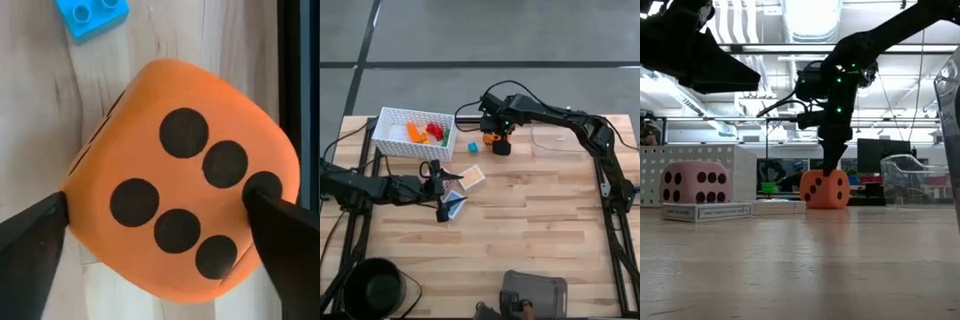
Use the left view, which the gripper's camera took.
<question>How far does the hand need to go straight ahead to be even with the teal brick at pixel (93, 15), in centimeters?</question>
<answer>4.4 cm</answer>
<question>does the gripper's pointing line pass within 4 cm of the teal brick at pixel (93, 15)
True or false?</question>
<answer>False</answer>
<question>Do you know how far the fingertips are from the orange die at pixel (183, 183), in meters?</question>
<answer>0.017 m</answer>
